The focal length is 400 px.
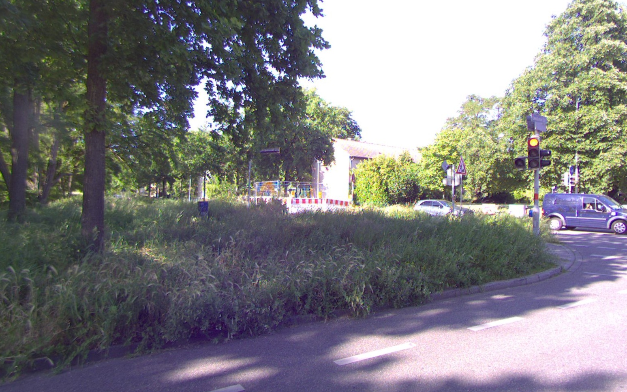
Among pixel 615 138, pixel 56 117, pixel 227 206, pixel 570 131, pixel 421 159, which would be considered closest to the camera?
pixel 227 206

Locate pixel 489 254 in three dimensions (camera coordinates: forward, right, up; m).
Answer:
(7.50, 3.27, -1.04)

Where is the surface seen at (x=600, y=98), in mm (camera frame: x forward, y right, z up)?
(27963, 19822, 6474)

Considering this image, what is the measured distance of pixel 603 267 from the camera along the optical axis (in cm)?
880

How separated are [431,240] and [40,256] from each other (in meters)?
6.11

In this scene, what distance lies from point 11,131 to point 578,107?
108ft

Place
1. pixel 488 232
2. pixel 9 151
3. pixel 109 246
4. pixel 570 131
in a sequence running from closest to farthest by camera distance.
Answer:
pixel 109 246
pixel 488 232
pixel 9 151
pixel 570 131

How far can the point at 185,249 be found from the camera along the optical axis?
6.35m

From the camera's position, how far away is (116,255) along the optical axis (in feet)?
20.0

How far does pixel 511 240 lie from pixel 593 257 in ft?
12.1

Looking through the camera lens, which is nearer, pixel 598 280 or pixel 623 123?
pixel 598 280

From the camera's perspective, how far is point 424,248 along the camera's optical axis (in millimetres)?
6780

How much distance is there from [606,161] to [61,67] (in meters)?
30.3

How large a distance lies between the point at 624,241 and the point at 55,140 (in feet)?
90.8

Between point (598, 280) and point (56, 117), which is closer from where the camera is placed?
point (598, 280)

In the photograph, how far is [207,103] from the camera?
7.69 meters

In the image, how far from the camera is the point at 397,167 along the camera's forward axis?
5078 centimetres

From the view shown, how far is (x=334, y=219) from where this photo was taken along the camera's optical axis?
891 cm

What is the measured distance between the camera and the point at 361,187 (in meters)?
48.3

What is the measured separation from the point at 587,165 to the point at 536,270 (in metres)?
26.0

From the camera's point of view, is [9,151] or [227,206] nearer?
[9,151]

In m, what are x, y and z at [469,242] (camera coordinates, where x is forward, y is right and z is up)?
(7.71, 2.98, -0.85)

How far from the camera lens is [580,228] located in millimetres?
19419
